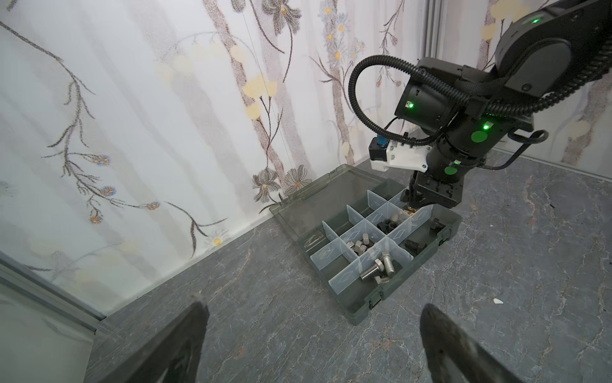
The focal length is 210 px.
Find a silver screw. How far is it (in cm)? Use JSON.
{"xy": [379, 267], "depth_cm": 41.4}
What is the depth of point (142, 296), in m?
0.52
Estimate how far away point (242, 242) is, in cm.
57.2
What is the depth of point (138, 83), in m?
0.40
